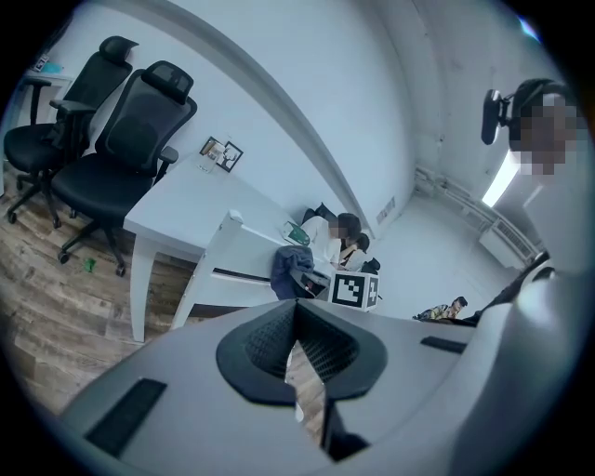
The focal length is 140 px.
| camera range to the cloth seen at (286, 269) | 333 mm |
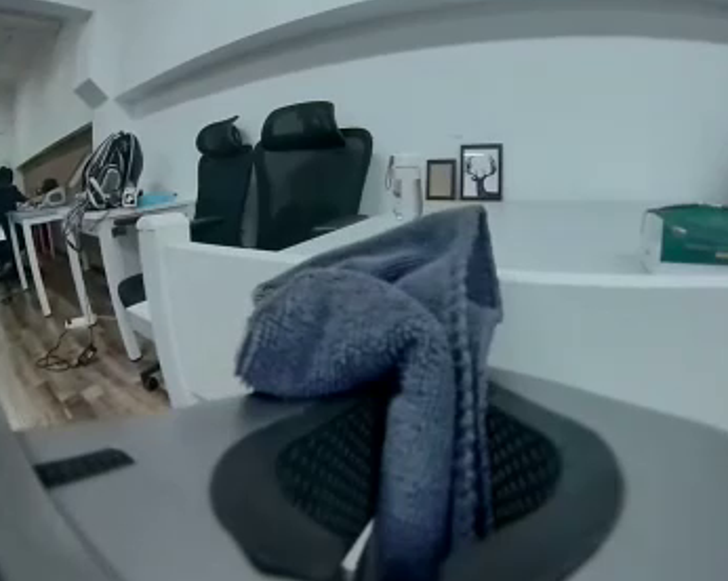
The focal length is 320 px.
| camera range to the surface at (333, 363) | 91 mm |
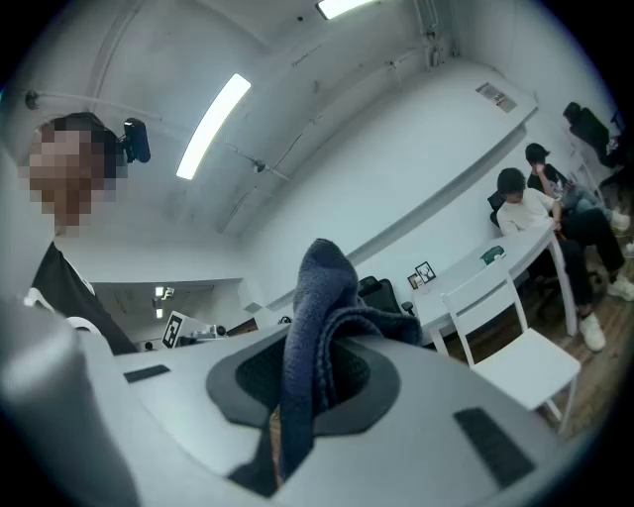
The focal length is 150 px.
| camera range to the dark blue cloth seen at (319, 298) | 82 mm |
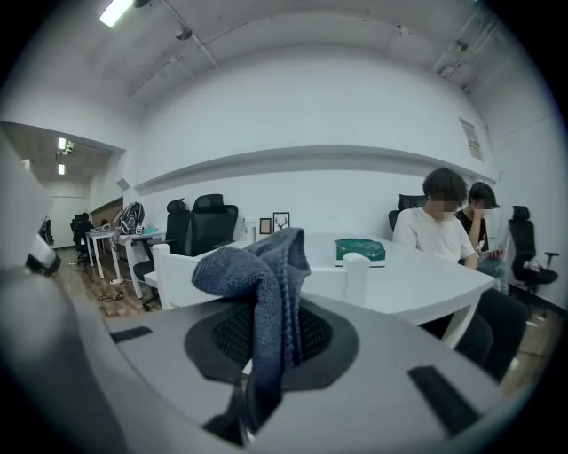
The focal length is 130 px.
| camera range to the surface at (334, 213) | 1108 mm |
